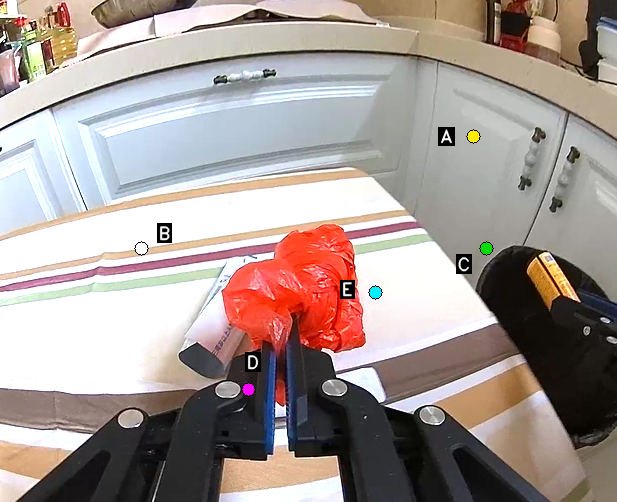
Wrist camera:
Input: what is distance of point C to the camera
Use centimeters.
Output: roughly 60.7 cm
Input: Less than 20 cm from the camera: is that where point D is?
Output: yes
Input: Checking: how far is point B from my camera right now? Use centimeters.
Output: roughly 25.4 cm
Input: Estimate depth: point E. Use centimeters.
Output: roughly 21.8 cm
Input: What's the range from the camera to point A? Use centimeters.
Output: roughly 55.6 cm
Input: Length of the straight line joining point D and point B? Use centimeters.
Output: roughly 22.3 cm
